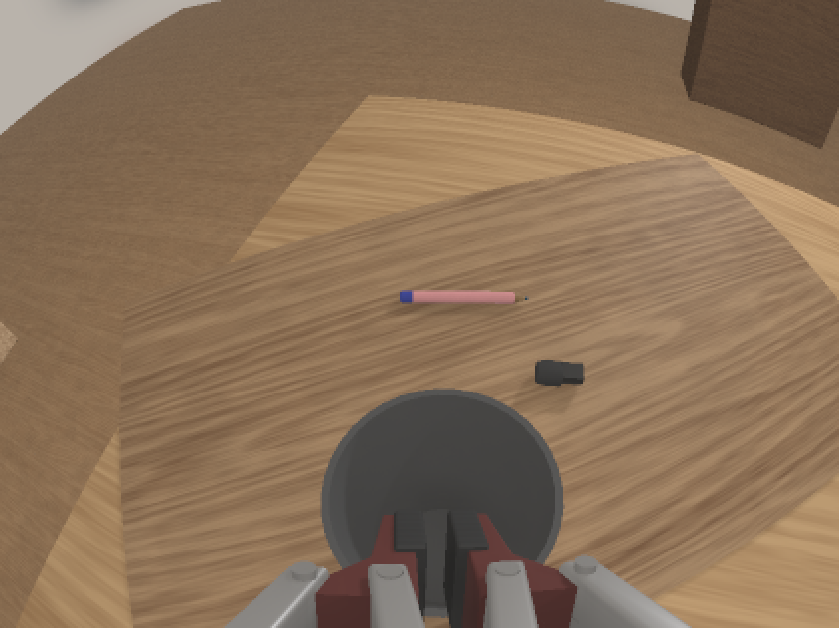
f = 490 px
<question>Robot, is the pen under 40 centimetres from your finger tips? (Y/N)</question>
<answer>Y</answer>
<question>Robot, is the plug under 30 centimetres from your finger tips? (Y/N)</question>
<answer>Y</answer>
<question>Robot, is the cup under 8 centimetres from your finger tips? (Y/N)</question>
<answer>N</answer>
